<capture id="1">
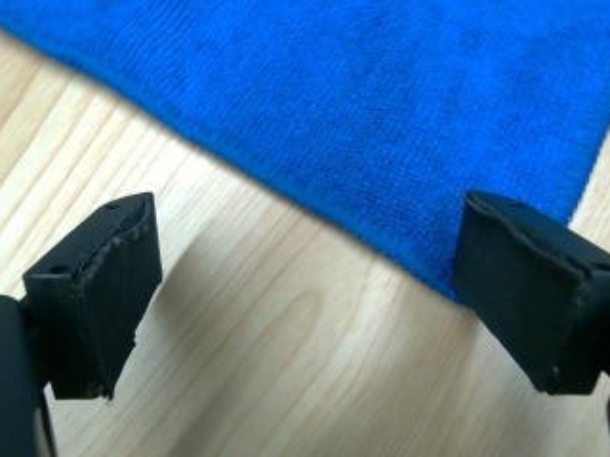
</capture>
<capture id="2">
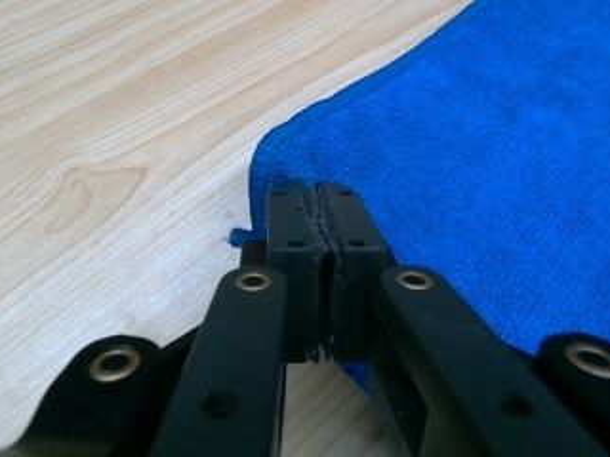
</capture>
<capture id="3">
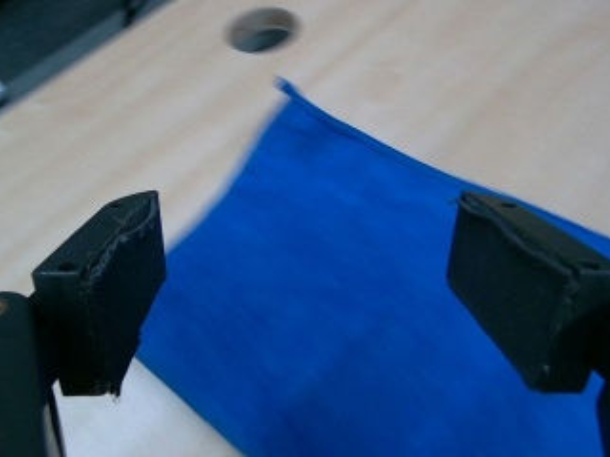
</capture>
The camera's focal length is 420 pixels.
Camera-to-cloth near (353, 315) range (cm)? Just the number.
17.6
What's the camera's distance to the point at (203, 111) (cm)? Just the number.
24.7
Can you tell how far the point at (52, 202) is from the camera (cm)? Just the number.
22.2
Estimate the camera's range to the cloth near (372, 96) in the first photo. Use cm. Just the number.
12.0
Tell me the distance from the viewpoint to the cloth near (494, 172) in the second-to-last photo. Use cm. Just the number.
14.1
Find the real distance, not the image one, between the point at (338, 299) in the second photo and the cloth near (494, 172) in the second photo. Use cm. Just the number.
8.5
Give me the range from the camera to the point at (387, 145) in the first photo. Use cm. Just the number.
11.6
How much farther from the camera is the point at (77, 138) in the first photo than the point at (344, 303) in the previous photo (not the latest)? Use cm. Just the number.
3.0
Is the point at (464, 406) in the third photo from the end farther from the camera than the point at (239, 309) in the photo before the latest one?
yes
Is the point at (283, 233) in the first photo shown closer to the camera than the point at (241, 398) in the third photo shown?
yes
